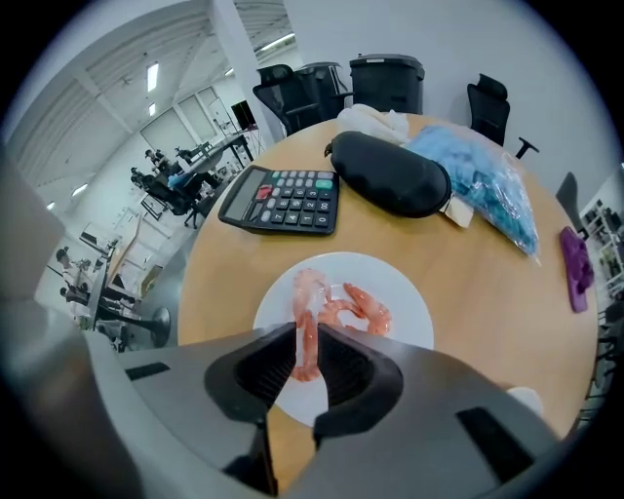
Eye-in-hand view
> What's the length of the vector from the shrimp located at [309, 341] to the white plate located at [400, 292] (inches)? No need to be exact.
3 inches
> What's the length of the vector from the spot at pixel [379, 353] to the spot at pixel [214, 326] (inches)? No need to be exact.
7 inches
> What's the length of the vector from the spot at pixel [206, 197] to the spot at pixel [292, 287] (inches)? No need to be exact.
98 inches
